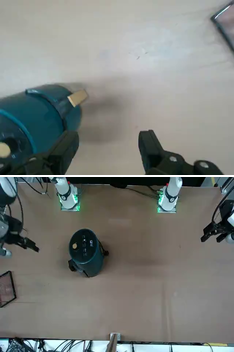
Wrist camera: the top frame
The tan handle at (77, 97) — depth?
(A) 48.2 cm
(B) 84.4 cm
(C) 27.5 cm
A

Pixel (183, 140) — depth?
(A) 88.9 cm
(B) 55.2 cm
B

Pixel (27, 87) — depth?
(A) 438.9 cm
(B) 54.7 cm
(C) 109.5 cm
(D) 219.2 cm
B

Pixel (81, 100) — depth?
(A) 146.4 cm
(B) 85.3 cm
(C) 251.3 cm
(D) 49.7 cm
D

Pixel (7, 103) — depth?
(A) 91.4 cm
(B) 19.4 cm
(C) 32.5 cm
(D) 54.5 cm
C

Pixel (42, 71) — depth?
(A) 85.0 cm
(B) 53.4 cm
B

